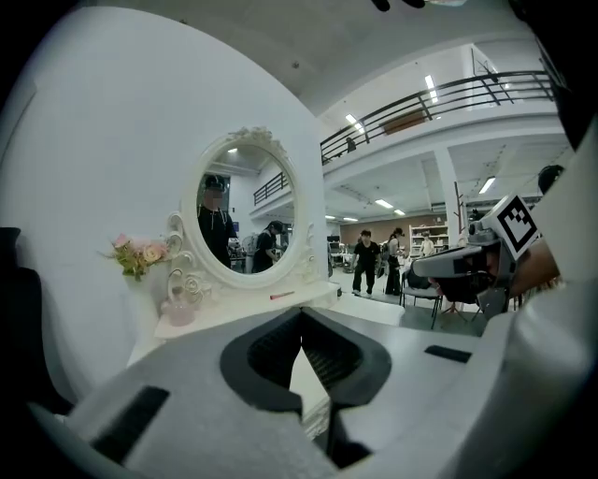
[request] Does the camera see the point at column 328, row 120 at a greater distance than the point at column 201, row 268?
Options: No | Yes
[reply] Yes
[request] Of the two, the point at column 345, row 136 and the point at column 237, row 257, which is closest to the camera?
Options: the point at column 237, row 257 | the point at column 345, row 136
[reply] the point at column 237, row 257
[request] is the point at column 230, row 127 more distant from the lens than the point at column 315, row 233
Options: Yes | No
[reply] No
